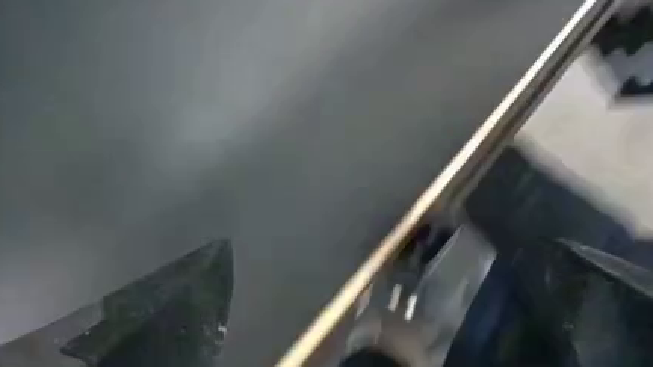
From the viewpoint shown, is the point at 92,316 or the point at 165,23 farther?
the point at 165,23

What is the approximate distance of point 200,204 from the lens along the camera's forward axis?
0.995 ft

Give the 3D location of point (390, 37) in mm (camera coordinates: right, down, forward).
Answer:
(46, -104, 344)

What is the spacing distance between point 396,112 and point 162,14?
0.166 meters

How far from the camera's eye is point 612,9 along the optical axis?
0.432 meters

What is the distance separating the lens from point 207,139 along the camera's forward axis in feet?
0.992

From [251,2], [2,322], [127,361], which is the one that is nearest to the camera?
[127,361]

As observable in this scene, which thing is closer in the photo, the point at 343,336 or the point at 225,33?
the point at 225,33

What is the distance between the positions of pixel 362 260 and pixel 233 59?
0.161 m

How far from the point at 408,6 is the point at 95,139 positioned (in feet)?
0.741

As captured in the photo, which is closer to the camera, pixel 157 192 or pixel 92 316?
pixel 92 316

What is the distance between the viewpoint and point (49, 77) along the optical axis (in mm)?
270

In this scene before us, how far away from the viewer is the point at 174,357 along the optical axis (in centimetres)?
8.1

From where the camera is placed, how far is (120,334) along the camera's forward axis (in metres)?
0.066

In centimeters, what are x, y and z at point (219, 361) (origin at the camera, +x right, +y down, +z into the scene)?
(-6.7, 11.3, 31.3)

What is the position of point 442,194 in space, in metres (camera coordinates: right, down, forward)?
(0.087, 0.008, 0.365)

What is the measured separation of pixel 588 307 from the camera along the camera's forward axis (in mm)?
89

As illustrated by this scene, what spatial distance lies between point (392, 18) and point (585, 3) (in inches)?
7.80

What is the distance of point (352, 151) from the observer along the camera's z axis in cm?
33.9

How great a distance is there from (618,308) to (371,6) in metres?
0.295

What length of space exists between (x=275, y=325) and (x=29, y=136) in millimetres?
183

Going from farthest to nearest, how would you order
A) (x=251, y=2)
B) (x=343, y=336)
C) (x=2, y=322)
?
1. (x=343, y=336)
2. (x=251, y=2)
3. (x=2, y=322)

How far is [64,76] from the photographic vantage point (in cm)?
27.2
